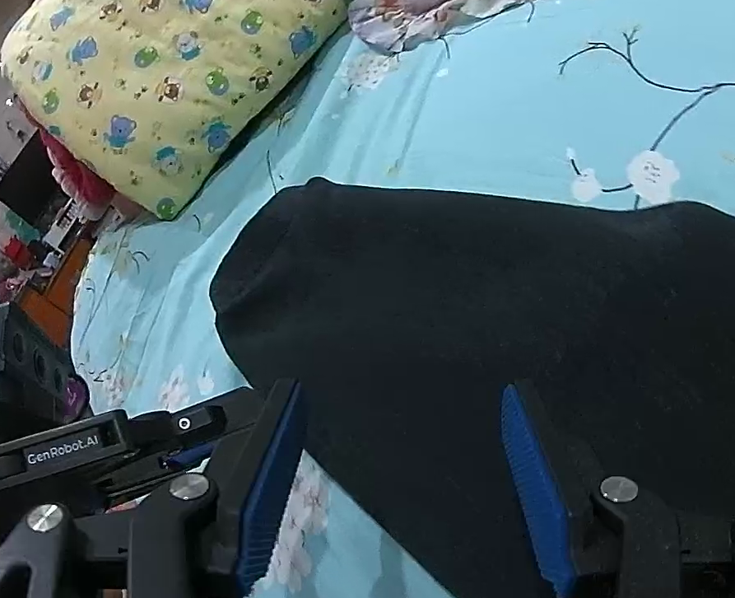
Query: Please tell me whether pixel (160, 149) or pixel (642, 383) is farther from the camera.
Result: pixel (160, 149)
Query: I'd like to know which is nearer the camera: pixel (570, 88) or pixel (649, 287).
Result: pixel (649, 287)
Query: Give me the range from the camera to pixel (716, 321). [millimetres] No need to be exact. Leave out the unit.
Result: 141
Query: depth check: pixel (492, 69) vs pixel (504, 525), which is farther
Result: pixel (492, 69)
Query: Kindly provide the distance between pixel (492, 69) and pixel (716, 321). [millimetres] No need to be exact. Leave out the unit.
Result: 255
